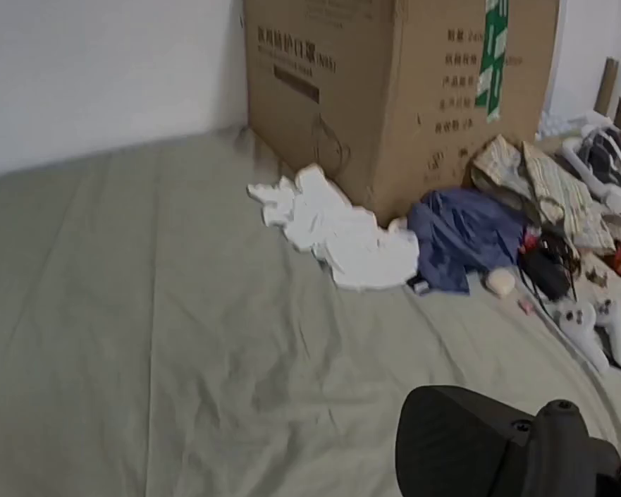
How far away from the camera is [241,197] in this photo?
0.854 meters

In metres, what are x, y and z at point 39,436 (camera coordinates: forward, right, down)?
(0.382, -0.309, 0.247)

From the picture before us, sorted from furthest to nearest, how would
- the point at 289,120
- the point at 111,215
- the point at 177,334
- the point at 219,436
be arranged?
the point at 289,120, the point at 111,215, the point at 177,334, the point at 219,436

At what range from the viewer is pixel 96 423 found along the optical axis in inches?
16.53

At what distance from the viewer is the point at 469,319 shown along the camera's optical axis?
0.640 m

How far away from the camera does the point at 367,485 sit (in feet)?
1.389

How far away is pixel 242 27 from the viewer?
1.012m

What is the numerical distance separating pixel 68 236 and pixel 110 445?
45.5 centimetres

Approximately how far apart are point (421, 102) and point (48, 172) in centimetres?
90.4

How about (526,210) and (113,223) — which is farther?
(526,210)

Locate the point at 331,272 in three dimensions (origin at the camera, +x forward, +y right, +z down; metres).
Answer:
(0.691, 0.037, 0.040)

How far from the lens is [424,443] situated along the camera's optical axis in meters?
0.091

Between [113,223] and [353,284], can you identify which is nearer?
[353,284]

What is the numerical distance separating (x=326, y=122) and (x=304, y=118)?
0.097 m

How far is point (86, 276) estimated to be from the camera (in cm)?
60.7

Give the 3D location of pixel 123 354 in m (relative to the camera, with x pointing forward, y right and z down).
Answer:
(0.508, -0.251, 0.155)

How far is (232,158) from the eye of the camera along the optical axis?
99.7 cm

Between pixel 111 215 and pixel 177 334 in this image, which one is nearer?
pixel 177 334

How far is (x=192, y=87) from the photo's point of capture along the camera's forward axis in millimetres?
1040

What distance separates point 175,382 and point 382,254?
39.3cm

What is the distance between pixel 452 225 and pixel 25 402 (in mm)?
781

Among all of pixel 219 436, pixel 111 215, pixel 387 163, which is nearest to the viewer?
pixel 219 436

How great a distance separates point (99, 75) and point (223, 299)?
721mm
